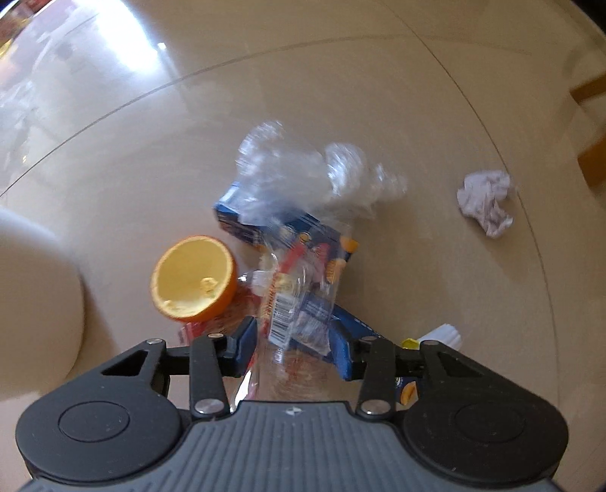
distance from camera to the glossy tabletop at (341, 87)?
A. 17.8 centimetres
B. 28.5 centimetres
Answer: B
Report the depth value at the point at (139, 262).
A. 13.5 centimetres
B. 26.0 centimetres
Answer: B
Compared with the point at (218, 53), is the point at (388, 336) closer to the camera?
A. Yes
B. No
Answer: A
